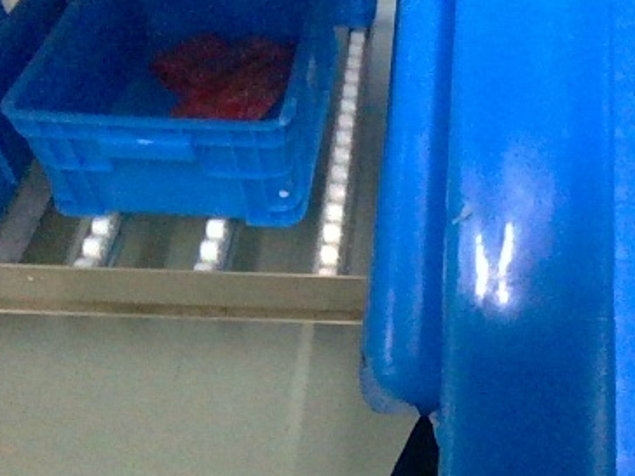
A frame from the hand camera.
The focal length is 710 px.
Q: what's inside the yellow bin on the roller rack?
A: The bin is blue, with something red inside.
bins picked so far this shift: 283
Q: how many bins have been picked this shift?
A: 283 bins have been picked so far this shift.
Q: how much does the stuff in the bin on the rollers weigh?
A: Can't tell the weight from a photo.
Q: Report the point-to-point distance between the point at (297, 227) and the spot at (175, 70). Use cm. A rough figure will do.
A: 33 cm
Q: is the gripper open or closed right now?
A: Can't tell, no clear view of both fingers and the gap between them.
